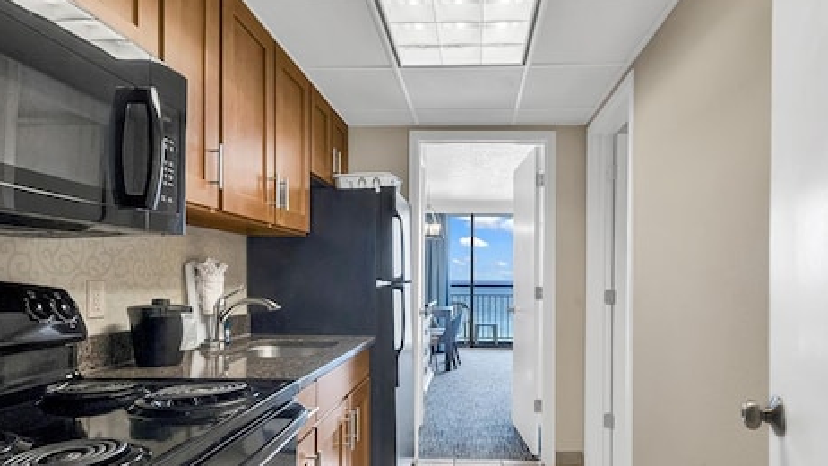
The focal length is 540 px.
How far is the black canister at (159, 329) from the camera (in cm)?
169.0
